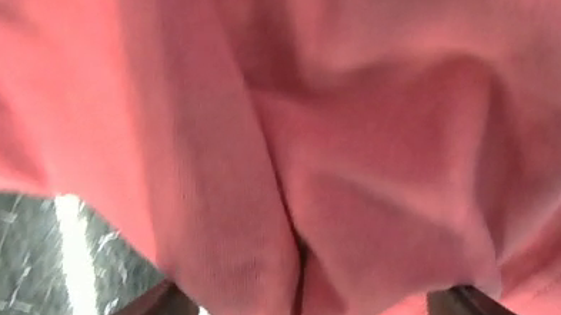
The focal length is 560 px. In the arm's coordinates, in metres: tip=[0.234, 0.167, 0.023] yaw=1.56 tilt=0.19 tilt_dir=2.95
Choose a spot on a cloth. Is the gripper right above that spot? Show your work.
Cloth: pixel (346, 90)
Spot straight below the gripper: (311, 284)
Error right in the image ≈ 0.008 m
Error up in the image ≈ 0.054 m
Image right, in the arm's axes = (cos(yaw), sin(yaw)) = (cos(1.56), sin(1.56)) = (0.011, 1.000)
Image up, in the arm's axes = (-sin(yaw), cos(yaw)) = (-1.000, 0.011)
Move = error right · image right + error up · image up = 0.008 · (0.011, 1.000) + 0.054 · (-1.000, 0.011) = (-0.054, 0.009) m
New position = tip + move = (0.234, 0.167) + (-0.054, 0.009) = (0.180, 0.176) m
Length of the move = √((-0.054)² + 0.009²) = 0.055 m
Lined up (within 0.02 m)? 0.055 ≥ 0.02, so no
